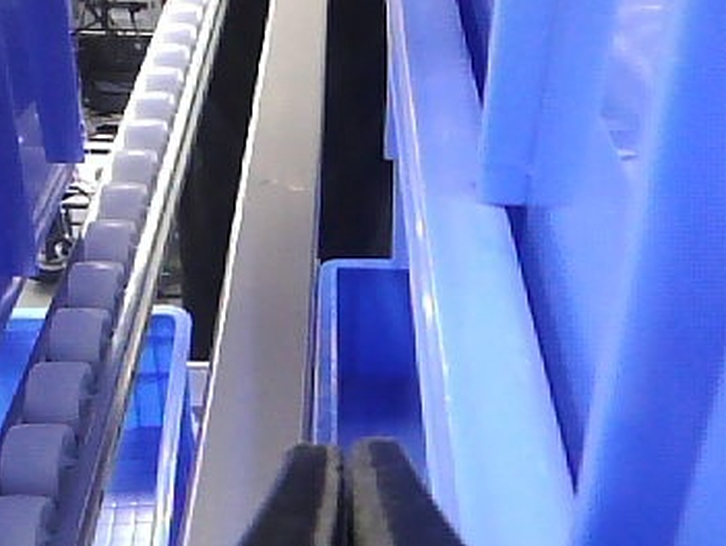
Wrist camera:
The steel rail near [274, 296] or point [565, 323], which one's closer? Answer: point [565, 323]
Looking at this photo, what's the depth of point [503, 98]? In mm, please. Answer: 222 mm
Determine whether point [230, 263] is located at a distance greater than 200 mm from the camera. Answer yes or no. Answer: yes
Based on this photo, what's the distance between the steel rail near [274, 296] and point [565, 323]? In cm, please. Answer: 23.9 cm
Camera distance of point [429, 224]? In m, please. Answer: 0.236 m
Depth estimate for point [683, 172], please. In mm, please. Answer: 134 mm
